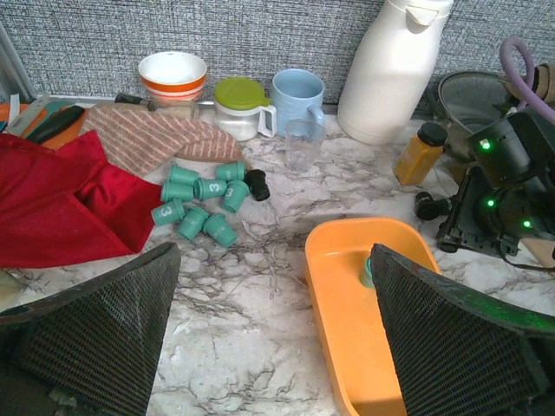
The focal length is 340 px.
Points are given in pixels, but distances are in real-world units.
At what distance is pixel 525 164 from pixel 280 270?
0.980 ft

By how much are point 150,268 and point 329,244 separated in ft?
1.214

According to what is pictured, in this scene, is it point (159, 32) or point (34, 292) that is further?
point (159, 32)

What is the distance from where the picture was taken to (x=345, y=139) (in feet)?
2.116

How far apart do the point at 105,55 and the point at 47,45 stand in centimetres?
9.3

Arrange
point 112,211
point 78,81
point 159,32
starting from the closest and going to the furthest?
point 112,211
point 159,32
point 78,81

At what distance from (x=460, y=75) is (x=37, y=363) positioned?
811 mm

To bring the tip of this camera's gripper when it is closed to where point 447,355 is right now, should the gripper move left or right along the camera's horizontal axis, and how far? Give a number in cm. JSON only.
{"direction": "right", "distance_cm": 4.8}

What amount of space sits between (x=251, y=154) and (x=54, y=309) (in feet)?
1.728

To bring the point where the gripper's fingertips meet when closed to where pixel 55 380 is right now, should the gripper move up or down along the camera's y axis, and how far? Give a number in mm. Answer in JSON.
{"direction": "down", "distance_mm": 17}

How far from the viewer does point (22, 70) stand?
23.78 inches

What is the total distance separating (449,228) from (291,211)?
0.221 metres

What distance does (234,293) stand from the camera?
0.436 m

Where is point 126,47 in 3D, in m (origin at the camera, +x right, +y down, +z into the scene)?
(-0.273, -0.293, 0.609)

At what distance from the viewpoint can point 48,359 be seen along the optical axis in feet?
0.220

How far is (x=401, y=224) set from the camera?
0.453 meters

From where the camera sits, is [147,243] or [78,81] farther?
[78,81]

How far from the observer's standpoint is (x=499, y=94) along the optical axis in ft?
2.114

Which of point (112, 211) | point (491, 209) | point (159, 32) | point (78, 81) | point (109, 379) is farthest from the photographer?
point (78, 81)

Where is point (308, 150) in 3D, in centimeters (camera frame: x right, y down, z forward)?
(5.0, -9.5, 54.8)

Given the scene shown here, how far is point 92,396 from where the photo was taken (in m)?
0.083

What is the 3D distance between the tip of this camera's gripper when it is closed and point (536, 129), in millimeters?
284

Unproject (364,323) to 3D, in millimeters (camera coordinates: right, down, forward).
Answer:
(111, 145, 428)

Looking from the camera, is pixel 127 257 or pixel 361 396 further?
pixel 127 257

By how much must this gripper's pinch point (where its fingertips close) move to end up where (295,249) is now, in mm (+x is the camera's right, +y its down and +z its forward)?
(32, 39, 337)

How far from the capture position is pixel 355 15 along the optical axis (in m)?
0.610

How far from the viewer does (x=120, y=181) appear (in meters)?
0.500
